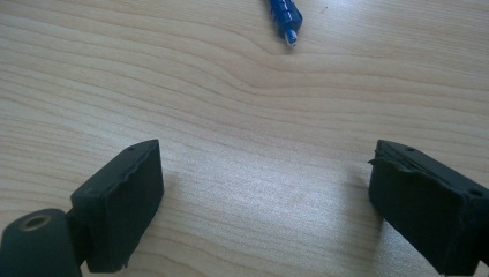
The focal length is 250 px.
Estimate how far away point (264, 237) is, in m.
0.10
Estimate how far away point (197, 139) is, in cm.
11.4
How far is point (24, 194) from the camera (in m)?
0.10
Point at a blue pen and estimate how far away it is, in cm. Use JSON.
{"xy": [286, 14], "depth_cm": 13.9}
